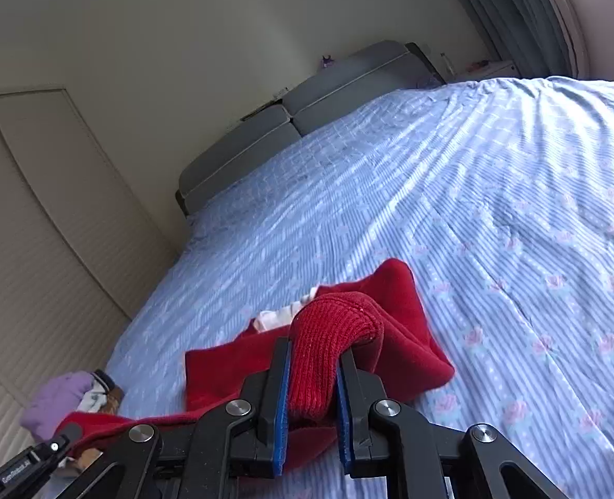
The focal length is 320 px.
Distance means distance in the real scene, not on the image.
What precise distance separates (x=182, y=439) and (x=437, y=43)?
8.285 ft

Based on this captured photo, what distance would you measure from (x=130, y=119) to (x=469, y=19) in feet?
8.822

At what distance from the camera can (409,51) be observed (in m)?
1.693

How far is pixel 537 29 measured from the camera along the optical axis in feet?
3.517

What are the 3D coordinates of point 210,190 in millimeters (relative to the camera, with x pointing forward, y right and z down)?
(1995, -624, -382)

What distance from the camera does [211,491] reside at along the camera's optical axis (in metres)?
0.045

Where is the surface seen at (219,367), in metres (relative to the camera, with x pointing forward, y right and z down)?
(0.405, -0.119, 0.159)

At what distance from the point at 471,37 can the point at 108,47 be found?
281.0cm

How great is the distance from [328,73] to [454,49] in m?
0.993

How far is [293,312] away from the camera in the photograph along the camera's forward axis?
46.2 cm

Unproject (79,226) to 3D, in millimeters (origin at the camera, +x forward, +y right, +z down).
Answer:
(1654, -1429, -155)

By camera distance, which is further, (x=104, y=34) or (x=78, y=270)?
(x=104, y=34)

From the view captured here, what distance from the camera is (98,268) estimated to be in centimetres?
166.9

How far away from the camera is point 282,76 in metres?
2.013

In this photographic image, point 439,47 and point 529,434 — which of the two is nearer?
point 529,434

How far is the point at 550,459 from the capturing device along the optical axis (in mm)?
142

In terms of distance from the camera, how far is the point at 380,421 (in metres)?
0.067

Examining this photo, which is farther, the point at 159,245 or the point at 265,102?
the point at 159,245

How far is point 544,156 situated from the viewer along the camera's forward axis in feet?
1.279

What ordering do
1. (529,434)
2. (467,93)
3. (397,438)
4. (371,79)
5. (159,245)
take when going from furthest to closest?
(159,245) > (371,79) > (467,93) > (529,434) > (397,438)

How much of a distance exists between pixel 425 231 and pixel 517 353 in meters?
0.245

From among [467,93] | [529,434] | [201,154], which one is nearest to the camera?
[529,434]

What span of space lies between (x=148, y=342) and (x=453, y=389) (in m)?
0.761
